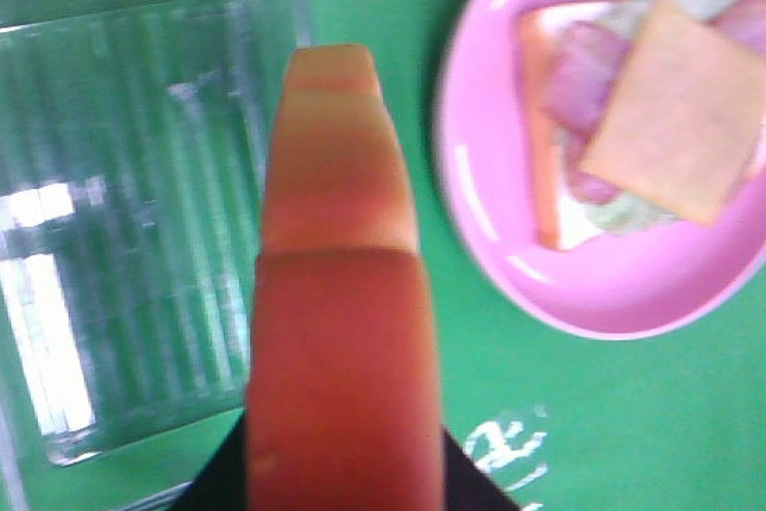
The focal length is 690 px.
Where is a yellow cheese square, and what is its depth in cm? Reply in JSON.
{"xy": [692, 94], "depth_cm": 31.2}
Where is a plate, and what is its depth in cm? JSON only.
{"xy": [643, 283], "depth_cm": 35.4}
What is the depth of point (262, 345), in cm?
6.3
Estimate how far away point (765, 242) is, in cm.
35.0
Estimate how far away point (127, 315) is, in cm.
28.6
